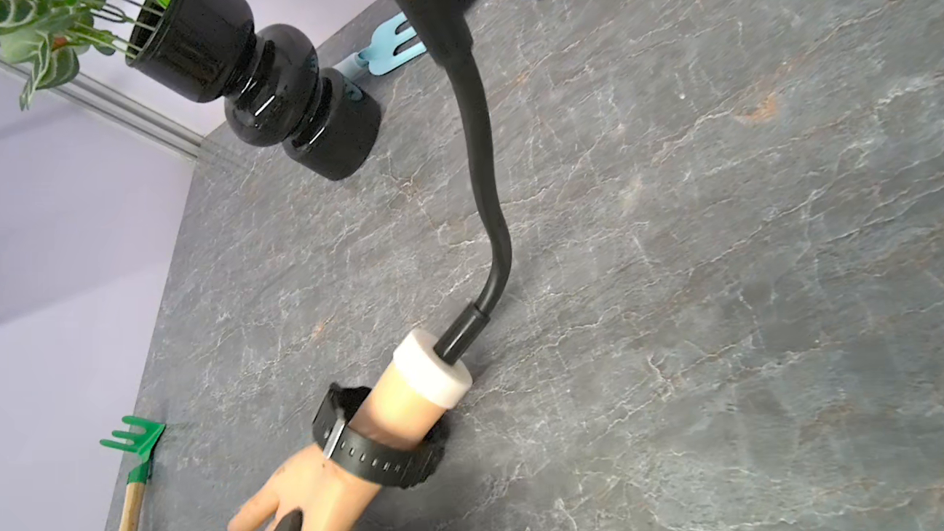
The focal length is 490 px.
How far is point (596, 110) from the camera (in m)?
0.327
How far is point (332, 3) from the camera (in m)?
0.582
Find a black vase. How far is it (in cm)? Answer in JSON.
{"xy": [199, 47], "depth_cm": 37.1}
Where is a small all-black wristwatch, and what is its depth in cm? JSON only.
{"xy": [369, 459], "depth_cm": 26.4}
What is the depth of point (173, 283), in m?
0.700
